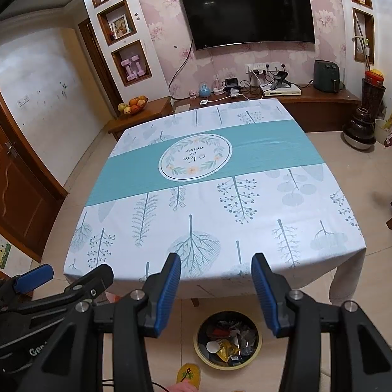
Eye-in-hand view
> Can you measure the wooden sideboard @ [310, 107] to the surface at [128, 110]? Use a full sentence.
As the crow flies, the wooden sideboard @ [310, 107] to the surface at [128, 110] is 151.4 cm.
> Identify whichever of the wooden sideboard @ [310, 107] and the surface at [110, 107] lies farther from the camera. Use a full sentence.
Between the surface at [110, 107] and the wooden sideboard @ [310, 107], the one that lies farther from the camera is the surface at [110, 107].
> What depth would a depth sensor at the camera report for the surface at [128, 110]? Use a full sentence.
From where the picture was taken, the surface at [128, 110] is about 142.2 cm away.
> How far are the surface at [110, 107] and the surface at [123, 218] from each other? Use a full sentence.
The surface at [110, 107] and the surface at [123, 218] sit about 334.3 cm from each other.
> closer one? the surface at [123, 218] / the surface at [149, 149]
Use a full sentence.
Between the surface at [123, 218] and the surface at [149, 149], the one that comes first in depth is the surface at [123, 218].
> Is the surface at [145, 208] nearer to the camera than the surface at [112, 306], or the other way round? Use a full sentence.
Between the surface at [112, 306] and the surface at [145, 208], the lens is nearest to the surface at [112, 306].
